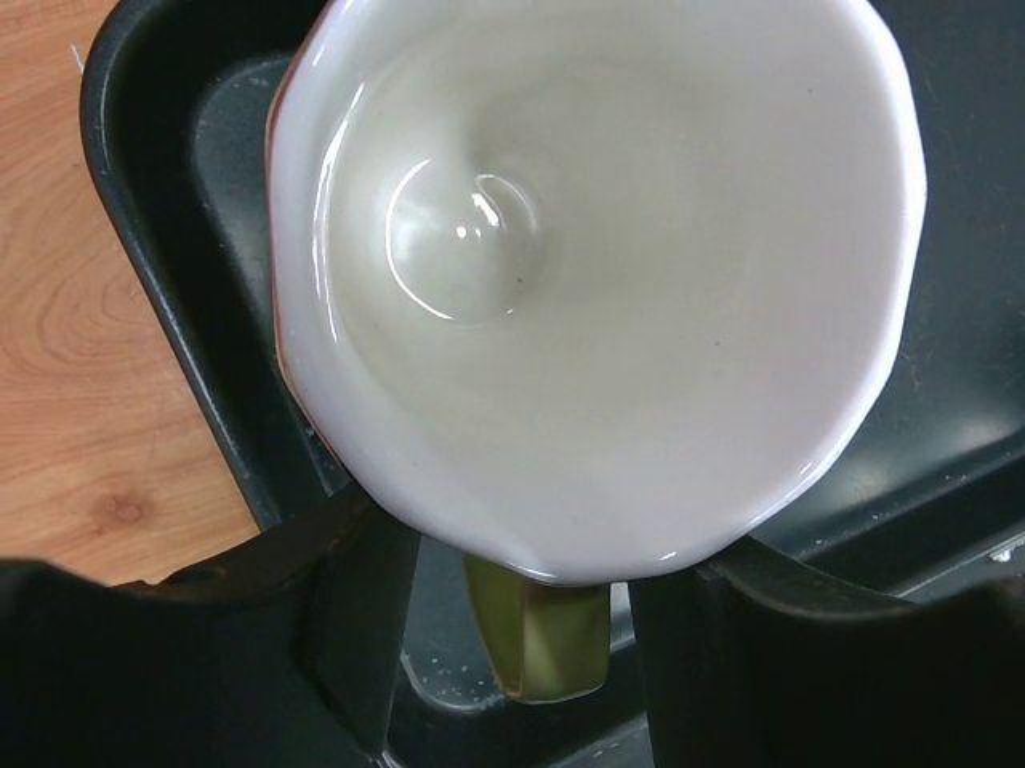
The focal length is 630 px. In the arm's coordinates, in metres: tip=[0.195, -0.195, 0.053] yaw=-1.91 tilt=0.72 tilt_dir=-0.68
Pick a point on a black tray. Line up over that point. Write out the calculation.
Black tray: at (916, 516)
Where the gripper would land: (519, 467)
Gap right in the image ≈ 0.180 m
Gap up in the image ≈ -0.048 m
Image right, in the arm's axes = (cos(yaw), sin(yaw)) = (cos(-1.91), sin(-1.91)) = (-0.333, -0.943)
Image up, in the arm's axes = (-sin(yaw), cos(yaw)) = (0.943, -0.333)
Move = gap right * image right + gap up * image up = 0.180 * (-0.333, -0.943) + (-0.048) * (0.943, -0.333) = (-0.105, -0.154) m
Goal = tip + move = (0.195, -0.195) + (-0.105, -0.154) = (0.090, -0.349) m
Distance to move = sqrt((-0.105)^2 + (-0.154)^2) = 0.186 m
Already lined up (within 0.02 m)? 0.186 >= 0.02, so no
